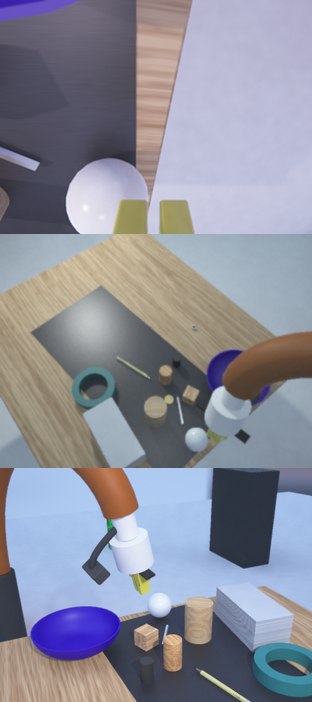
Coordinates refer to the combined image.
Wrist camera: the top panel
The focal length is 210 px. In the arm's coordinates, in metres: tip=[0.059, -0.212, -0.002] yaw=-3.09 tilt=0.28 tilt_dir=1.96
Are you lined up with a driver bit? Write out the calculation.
Driver bit: at (3, 152)
Spot straight below the gripper: (145, 142)
Gap right in the image ≈ -0.094 m
Gap up in the image ≈ 0.004 m
Image right, in the arm's axes = (cos(yaw), sin(yaw)) = (cos(-3.09), sin(-3.09)) = (-0.999, -0.052)
Image up, in the arm's axes = (-sin(yaw), cos(yaw)) = (0.052, -0.999)
Move = gap right × image right + gap up × image up = -0.094 × (-0.999, -0.052) + 0.004 × (0.052, -0.999) = (0.094, 0.001) m
Goal = tip + move = (0.059, -0.212) + (0.094, 0.001) = (0.153, -0.211) m
Distance to move = √(0.094² + 0.001²) = 0.094 m
Lined up (within 0.02 m)? 0.094 ≥ 0.02, so no
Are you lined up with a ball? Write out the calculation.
Ball: at (102, 196)
Spot straight below the gripper: (145, 142)
Gap right in the image ≈ -0.027 m
Gap up in the image ≈ -0.003 m
Image right, in the arm's axes = (cos(yaw), sin(yaw)) = (cos(-3.09), sin(-3.09)) = (-0.999, -0.052)
Image up, in the arm's axes = (-sin(yaw), cos(yaw)) = (0.052, -0.999)
Move = gap right × image right + gap up × image up = -0.027 × (-0.999, -0.052) + (-0.003) × (0.052, -0.999) = (0.027, 0.004) m
Goal = tip + move = (0.059, -0.212) + (0.027, 0.004) = (0.086, -0.208) m
Distance to move = √(0.027² + 0.004²) = 0.027 m
Lined up (within 0.02 m)? 0.027 ≥ 0.02, so no
